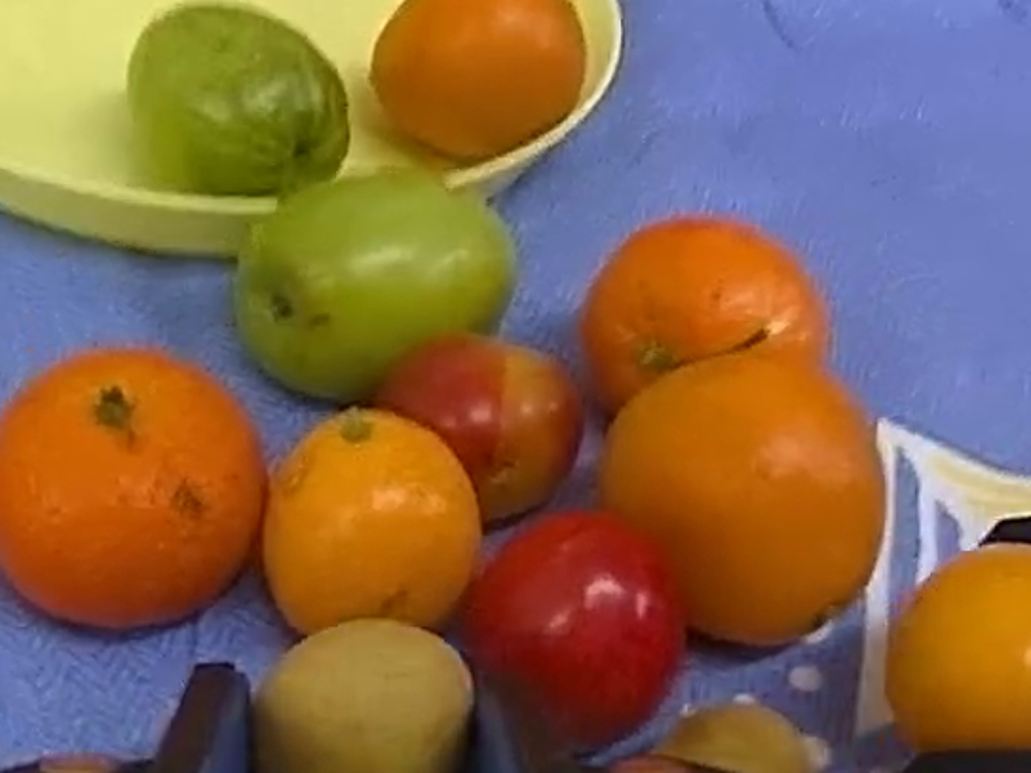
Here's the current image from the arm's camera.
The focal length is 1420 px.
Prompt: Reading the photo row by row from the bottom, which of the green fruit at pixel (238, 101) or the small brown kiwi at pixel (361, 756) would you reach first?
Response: The small brown kiwi.

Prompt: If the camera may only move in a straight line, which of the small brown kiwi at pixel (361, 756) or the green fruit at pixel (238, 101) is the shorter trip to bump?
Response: The small brown kiwi.

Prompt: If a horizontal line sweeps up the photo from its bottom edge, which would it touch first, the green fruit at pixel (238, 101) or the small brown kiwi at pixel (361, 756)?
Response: The small brown kiwi.

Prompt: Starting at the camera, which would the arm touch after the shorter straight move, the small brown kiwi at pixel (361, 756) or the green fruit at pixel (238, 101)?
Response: The small brown kiwi.

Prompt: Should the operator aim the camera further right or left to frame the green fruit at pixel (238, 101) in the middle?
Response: Left.

